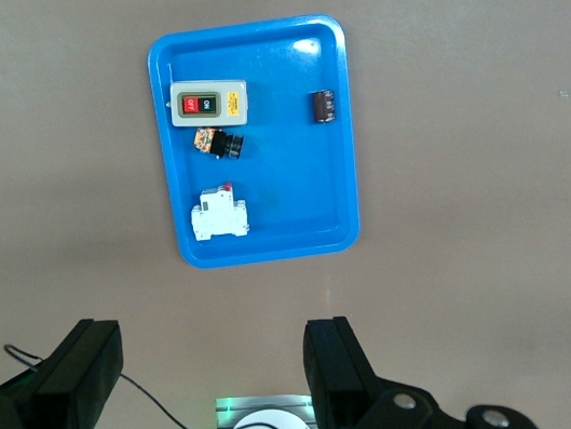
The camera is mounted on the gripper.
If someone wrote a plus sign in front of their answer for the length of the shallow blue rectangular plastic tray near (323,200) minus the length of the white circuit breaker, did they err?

No

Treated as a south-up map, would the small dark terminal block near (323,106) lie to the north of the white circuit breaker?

No

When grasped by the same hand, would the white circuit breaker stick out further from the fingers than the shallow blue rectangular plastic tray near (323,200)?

No

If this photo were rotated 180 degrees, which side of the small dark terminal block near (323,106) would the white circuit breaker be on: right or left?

Right

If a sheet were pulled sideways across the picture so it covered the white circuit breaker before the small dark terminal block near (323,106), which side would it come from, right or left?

Left

